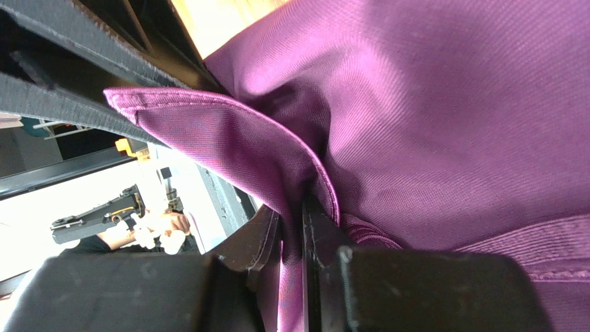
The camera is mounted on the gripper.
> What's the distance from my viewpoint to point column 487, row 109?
0.068 m
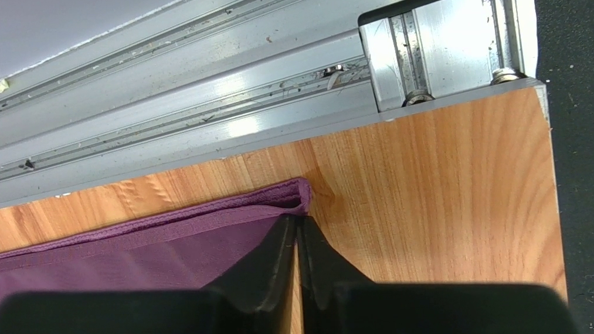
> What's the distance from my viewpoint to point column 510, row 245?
0.128 m
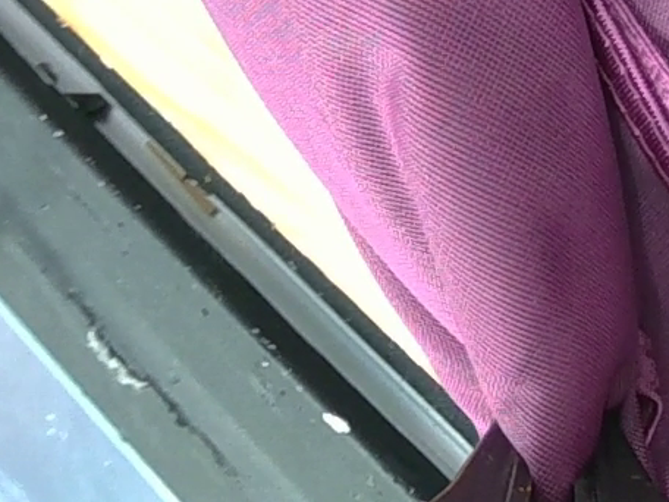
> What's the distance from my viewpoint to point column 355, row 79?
0.122 m
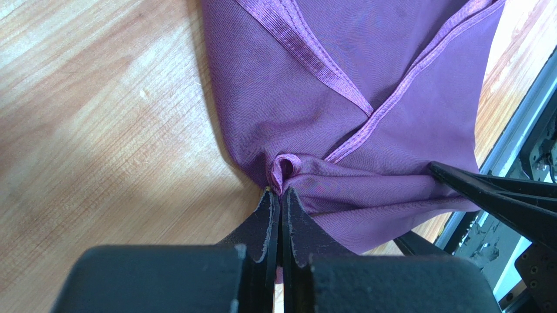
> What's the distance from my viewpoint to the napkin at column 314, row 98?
0.157 m
